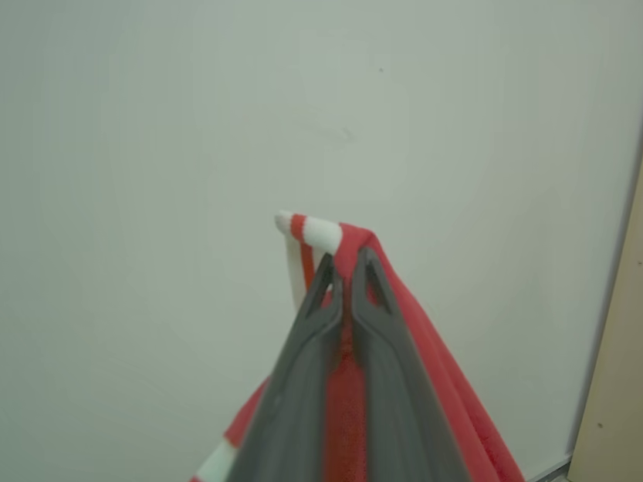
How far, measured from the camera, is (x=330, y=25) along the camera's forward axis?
471mm

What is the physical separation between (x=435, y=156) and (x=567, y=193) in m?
0.380

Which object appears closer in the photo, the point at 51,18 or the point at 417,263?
the point at 51,18

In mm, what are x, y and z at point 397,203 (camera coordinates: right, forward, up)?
(119, 572, 57)

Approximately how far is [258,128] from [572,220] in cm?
71.1

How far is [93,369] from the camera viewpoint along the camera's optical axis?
1.401ft

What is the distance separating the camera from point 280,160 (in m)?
0.483

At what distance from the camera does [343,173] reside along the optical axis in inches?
20.60

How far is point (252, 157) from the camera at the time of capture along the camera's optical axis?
1.531 feet

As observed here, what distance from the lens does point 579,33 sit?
681 millimetres

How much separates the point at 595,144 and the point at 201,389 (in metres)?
0.897

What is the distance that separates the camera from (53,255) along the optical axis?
39.2 cm

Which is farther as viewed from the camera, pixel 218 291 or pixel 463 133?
pixel 463 133

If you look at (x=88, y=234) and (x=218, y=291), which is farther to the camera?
(x=218, y=291)

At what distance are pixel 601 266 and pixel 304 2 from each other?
0.904 meters

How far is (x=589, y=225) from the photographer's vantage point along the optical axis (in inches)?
32.16

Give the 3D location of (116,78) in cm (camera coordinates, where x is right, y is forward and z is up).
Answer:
(-20.8, 38.5, 16.6)
